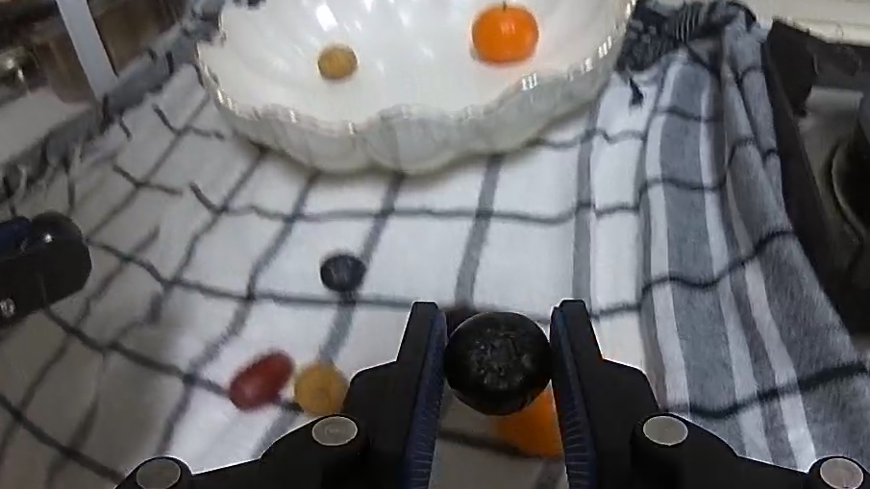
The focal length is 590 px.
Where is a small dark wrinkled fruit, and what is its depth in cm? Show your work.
Location: (496, 354)
Opposite edges: (460, 323), (535, 398)
Size in the image = √((535 - 460)² + (398 - 323)²) = 106 px
Actual size ≈ 2.1 cm
Distance = focal length × actual size / size in the image = 590 × 2.1 / 106 = 11.7 cm
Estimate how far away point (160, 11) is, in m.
0.503
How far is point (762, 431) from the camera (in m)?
0.179
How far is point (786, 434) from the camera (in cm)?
17.3
